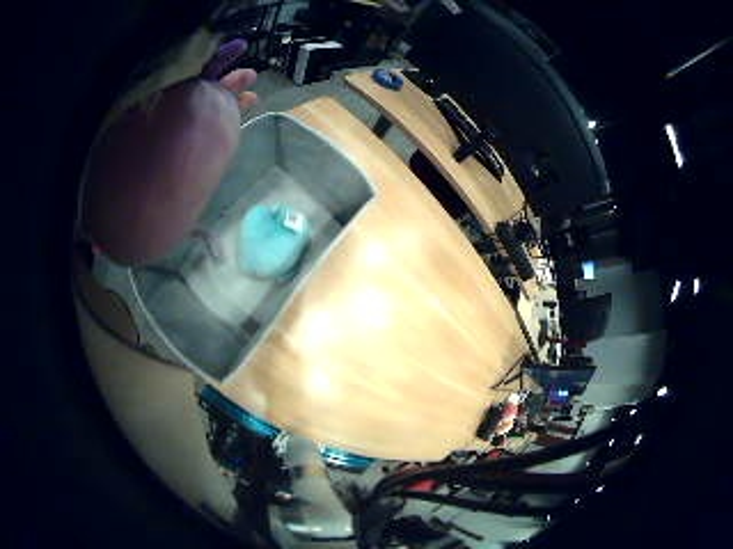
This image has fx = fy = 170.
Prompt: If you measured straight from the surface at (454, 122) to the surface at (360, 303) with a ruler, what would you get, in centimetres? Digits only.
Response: 74.4

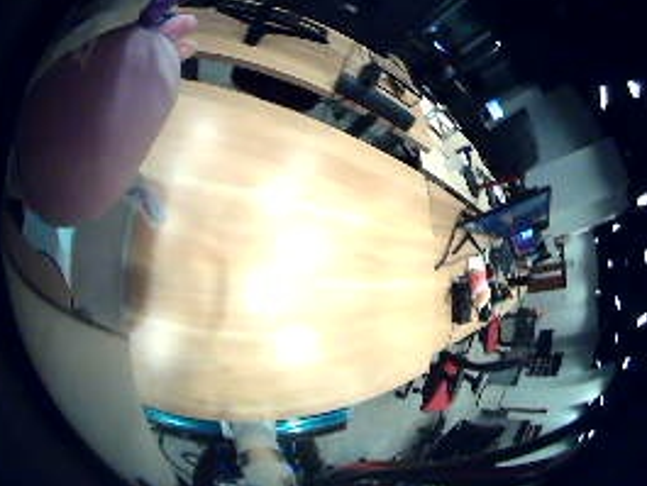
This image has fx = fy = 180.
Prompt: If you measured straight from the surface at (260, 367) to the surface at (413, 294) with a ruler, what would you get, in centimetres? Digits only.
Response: 44.9

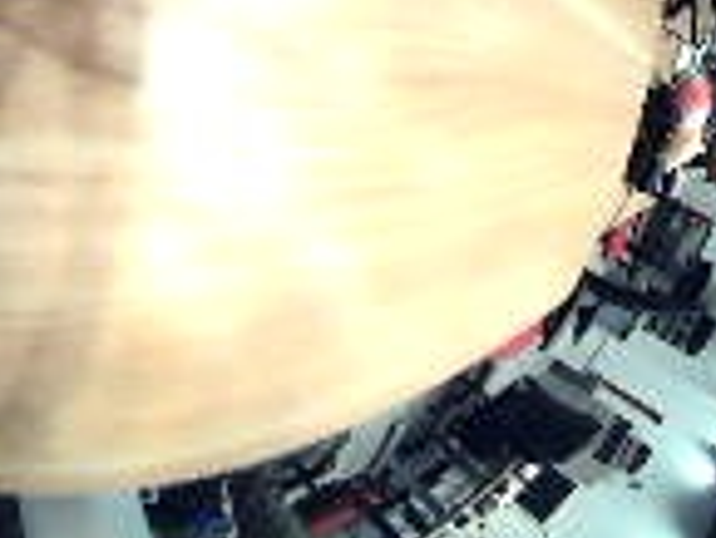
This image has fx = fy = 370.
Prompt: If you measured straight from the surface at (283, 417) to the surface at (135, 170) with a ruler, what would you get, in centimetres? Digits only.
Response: 17.2

